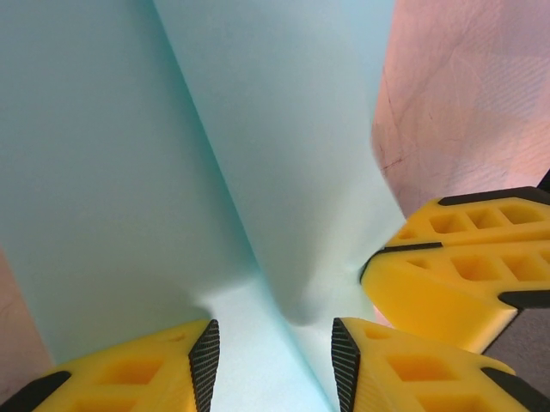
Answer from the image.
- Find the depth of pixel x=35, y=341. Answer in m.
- I'd say 0.061 m.
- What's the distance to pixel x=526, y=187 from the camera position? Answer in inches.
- Maybe 4.9 in.
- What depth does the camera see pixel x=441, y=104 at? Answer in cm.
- About 13.7 cm.
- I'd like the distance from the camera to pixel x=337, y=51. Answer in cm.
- Around 8.4 cm.
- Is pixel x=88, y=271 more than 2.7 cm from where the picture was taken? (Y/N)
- Y
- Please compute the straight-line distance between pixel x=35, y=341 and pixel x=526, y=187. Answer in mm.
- Roughly 155 mm in a straight line.
